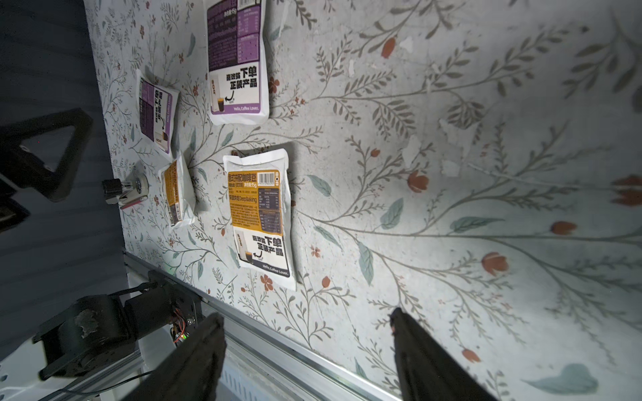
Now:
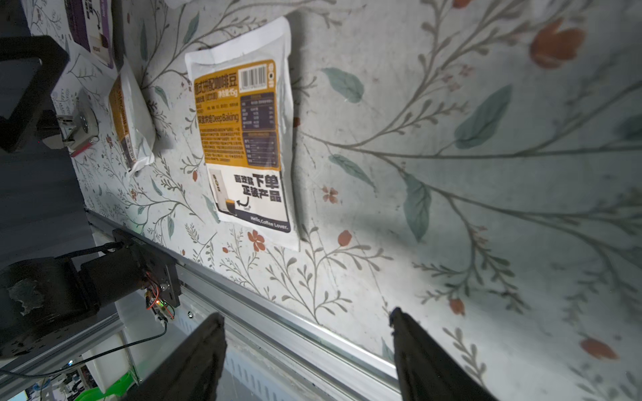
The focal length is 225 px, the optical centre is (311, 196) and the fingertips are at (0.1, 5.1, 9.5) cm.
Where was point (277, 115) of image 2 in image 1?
[280, 202]
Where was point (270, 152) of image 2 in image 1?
[275, 223]
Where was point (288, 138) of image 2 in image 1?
[288, 214]
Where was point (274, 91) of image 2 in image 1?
[278, 187]
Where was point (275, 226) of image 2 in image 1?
[279, 272]
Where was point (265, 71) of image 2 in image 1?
[273, 176]
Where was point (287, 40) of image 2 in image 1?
[286, 160]
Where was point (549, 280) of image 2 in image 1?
[439, 310]
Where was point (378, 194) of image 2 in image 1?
[344, 253]
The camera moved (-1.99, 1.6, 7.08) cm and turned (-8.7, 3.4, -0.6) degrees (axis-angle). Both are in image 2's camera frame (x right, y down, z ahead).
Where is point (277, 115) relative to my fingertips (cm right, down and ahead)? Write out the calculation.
Match in image 1: (280, 202)
Lens distortion: small, but non-square pixels can throw off triangulation
Depth ≈ 12.6 cm
Right of the camera ≈ -1.9 cm
Down from the camera ≈ -4.2 cm
From the fingertips = (right, down, depth) − fingertips = (-1.9, -4.2, 12.6) − (0.1, 5.1, 9.5) = (-2.0, -9.3, 3.1) cm
Between the fingers? no
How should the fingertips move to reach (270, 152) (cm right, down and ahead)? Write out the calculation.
Match in image 1: (275, 223)
Lens distortion: small, but non-square pixels can throw off triangulation
Depth ≈ 13.4 cm
Right of the camera = (x − centre x) × depth ÷ focal length = (270 − 311) × 13.4 ÷ 225 = -2.4 cm
Down from the camera = (y − centre y) × depth ÷ focal length = (152 − 196) × 13.4 ÷ 225 = -2.6 cm
From the fingertips = (right, down, depth) − fingertips = (-2.4, -2.6, 13.4) − (0.1, 5.1, 9.5) = (-2.5, -7.7, 3.9) cm
Between the fingers? no
